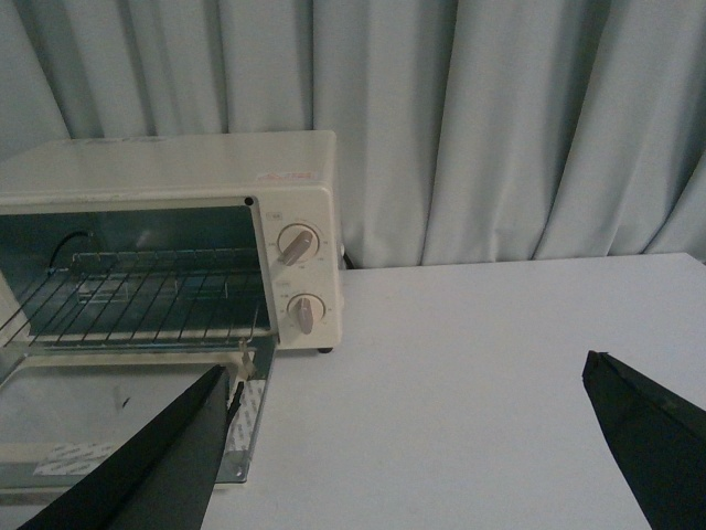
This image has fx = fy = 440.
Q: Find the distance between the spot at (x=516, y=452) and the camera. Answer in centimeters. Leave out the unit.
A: 38.1
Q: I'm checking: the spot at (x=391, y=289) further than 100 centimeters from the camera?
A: no
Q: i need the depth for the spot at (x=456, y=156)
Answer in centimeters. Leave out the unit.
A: 54.3
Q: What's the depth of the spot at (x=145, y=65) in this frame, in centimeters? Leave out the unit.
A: 49.3
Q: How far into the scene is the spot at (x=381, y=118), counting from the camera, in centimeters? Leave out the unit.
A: 52.2
